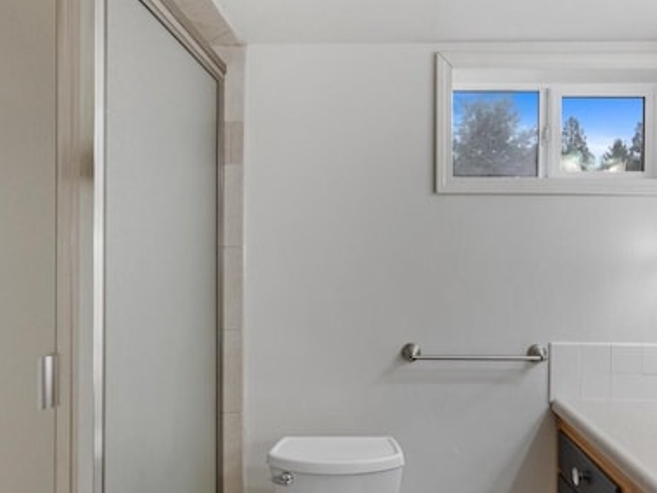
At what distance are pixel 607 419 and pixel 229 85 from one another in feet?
5.98

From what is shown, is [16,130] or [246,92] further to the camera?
[246,92]

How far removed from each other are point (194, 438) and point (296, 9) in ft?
4.84

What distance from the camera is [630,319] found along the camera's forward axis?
2150mm

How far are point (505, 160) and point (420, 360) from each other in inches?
34.5

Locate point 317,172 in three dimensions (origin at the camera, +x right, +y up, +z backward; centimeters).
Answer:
(-4, 29, -223)

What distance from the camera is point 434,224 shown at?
2.20 meters

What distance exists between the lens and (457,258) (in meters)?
2.19

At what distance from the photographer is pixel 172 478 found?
1.70 meters

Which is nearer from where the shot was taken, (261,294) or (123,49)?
(123,49)

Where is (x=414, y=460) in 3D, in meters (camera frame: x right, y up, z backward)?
(0.33, -0.82, -2.19)

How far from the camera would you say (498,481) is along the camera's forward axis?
2182 millimetres

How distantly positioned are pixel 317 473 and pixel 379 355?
513mm

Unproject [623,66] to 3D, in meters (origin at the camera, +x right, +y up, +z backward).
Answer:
(1.13, 0.69, -2.15)

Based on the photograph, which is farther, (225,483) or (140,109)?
(225,483)

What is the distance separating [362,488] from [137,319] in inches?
38.3

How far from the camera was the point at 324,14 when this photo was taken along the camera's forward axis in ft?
6.47

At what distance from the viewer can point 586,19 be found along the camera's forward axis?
6.41ft

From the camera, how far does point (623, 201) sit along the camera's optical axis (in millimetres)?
2139

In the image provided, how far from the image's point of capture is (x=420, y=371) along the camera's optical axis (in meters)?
2.20

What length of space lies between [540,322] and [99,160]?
1.68m
